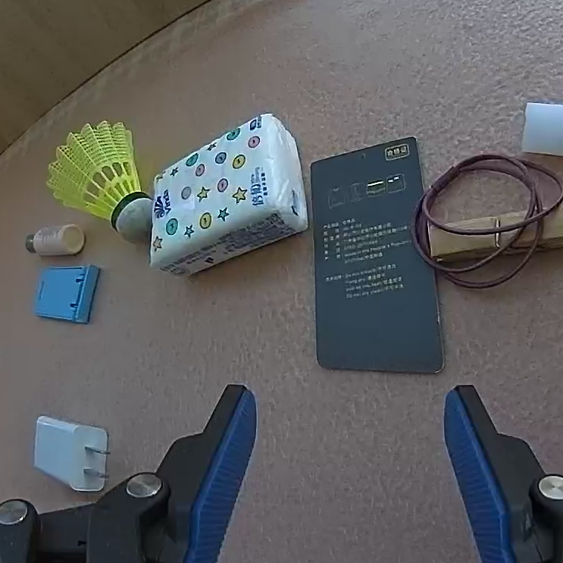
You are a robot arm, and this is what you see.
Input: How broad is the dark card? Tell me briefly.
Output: Looks like 4.3 centimetres.
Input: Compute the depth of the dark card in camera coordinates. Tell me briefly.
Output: I'd say 17.7 centimetres.
